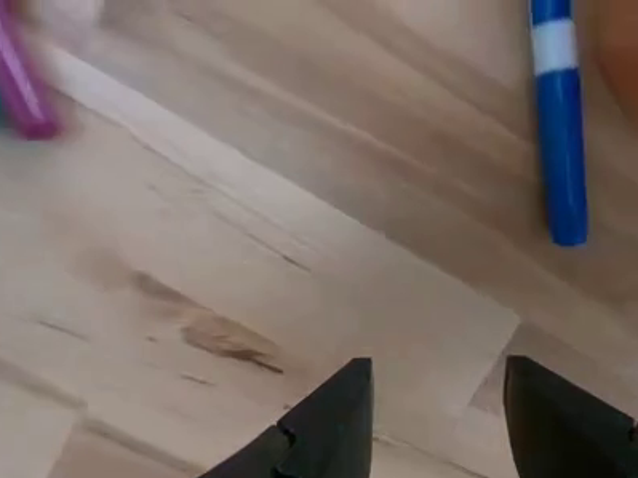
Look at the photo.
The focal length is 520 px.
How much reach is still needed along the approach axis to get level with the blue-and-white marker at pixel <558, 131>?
5.3 centimeters
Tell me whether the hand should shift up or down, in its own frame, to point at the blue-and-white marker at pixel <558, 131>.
Up
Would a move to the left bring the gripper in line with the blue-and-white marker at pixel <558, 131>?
Nope
